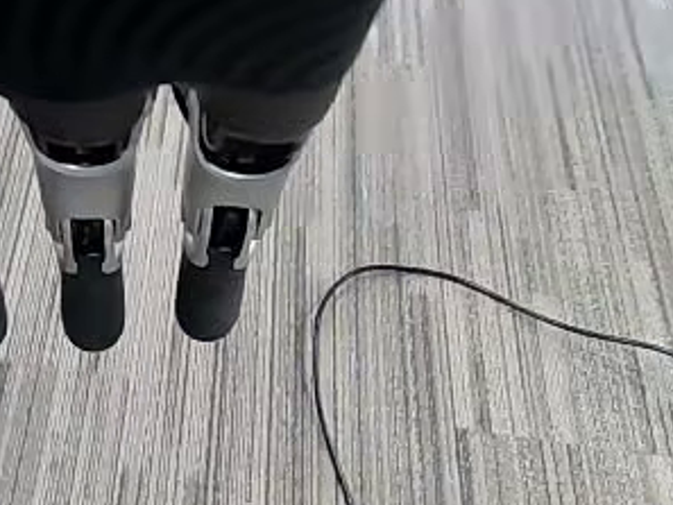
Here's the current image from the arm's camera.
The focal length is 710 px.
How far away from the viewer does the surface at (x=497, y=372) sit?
27.9 inches
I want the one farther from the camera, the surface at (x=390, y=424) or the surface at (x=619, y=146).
the surface at (x=619, y=146)
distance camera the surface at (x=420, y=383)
26.8 inches
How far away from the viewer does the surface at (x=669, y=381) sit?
29.8 inches
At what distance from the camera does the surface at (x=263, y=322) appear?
26.1 inches
